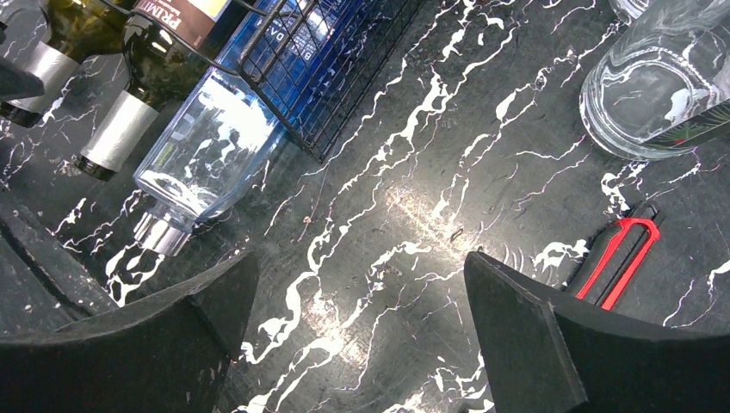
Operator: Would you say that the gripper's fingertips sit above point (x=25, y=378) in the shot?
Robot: yes
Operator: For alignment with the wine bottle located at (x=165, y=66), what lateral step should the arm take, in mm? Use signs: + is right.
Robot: -148
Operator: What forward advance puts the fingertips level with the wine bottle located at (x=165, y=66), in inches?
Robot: 7.3
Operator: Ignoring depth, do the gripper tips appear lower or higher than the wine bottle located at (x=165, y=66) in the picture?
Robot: lower
